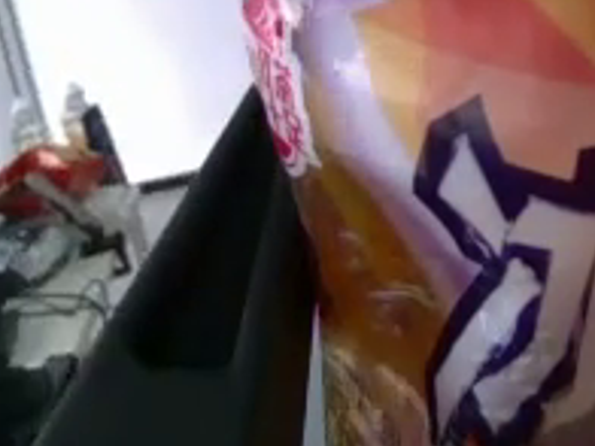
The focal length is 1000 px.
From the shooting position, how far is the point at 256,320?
0.289 ft

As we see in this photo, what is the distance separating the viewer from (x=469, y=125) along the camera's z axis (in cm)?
7.1

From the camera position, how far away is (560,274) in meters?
0.08

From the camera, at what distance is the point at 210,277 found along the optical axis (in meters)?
0.10

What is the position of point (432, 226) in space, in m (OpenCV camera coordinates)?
(0.011, 0.000, 0.078)

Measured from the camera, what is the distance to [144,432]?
8.0 centimetres

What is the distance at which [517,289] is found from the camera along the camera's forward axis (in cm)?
7.8

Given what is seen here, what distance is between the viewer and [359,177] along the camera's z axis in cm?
8.0

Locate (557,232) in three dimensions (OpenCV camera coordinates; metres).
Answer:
(0.019, 0.001, 0.074)

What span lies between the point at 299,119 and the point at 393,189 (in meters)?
0.01

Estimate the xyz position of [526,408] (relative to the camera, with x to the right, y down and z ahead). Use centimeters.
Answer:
(1.9, 1.6, 8.4)

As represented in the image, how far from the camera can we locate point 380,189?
0.08 m

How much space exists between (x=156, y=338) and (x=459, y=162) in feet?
0.10

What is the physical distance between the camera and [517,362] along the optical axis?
8.2cm
